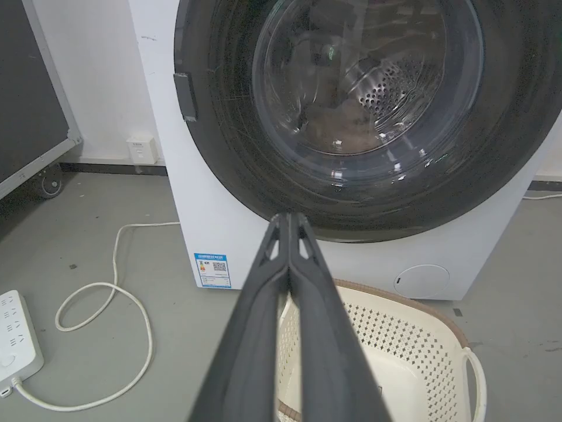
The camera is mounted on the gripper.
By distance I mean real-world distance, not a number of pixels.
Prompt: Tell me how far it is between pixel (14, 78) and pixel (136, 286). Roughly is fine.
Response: around 28in

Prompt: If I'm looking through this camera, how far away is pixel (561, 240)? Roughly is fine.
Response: around 32in

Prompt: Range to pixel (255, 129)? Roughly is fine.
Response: around 17in

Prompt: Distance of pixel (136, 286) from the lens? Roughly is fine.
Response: around 29in

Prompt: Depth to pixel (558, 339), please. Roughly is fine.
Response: around 23in

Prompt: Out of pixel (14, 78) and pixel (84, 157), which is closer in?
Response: pixel (14, 78)

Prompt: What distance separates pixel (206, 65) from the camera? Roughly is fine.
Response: around 14in

